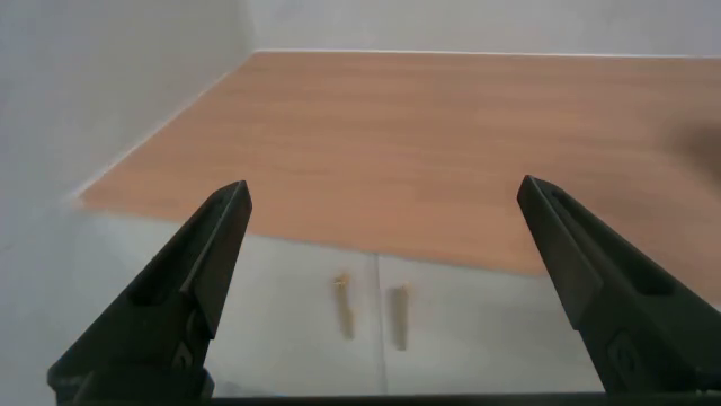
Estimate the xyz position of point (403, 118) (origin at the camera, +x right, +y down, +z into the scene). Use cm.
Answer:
(7.4, -15.0, 62.6)

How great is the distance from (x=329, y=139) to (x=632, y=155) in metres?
0.443

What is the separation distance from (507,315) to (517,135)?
27.5 centimetres

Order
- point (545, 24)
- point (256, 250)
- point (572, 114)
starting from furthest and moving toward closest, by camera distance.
1. point (545, 24)
2. point (572, 114)
3. point (256, 250)

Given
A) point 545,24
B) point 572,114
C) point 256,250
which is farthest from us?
point 545,24

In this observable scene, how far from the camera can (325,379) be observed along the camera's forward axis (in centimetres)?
82.5

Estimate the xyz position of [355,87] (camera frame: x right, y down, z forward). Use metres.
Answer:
(-0.010, -0.241, 0.741)

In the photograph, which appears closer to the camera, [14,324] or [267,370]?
[14,324]

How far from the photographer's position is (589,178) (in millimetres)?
480

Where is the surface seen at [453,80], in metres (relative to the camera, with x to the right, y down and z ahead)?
(0.187, -0.255, 0.739)

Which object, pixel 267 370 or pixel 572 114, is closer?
pixel 572 114

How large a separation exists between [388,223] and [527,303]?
191 millimetres

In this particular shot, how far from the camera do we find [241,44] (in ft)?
2.922

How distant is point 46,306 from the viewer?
1.715ft

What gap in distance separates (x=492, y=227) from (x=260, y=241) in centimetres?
28.0

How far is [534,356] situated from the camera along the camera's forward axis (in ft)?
1.737

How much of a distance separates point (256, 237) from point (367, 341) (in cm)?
29.4

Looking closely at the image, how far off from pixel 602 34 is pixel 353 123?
1.858 feet

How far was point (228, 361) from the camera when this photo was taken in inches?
35.22

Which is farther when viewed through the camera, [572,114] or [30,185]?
[572,114]

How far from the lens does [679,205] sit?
0.434m

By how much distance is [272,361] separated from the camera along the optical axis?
0.813 meters

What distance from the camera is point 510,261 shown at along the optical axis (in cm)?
38.4
